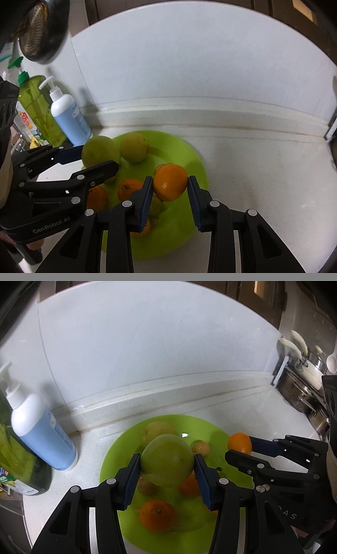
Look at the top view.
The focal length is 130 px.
Question: I'm curious how wide the glossy orange located at (171, 183) is. Measure in metres. Return JSON.
Answer: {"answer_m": 0.031}

Question: Estimate the true distance between the glossy orange located at (171, 183) and the white tabletop located at (263, 168). Measure in metres. Return JSON.
Answer: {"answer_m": 0.186}

Question: which of the white tabletop located at (263, 168) and the glossy orange located at (171, 183) does the camera see from farther away
Return JSON.
Answer: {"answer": "white tabletop"}

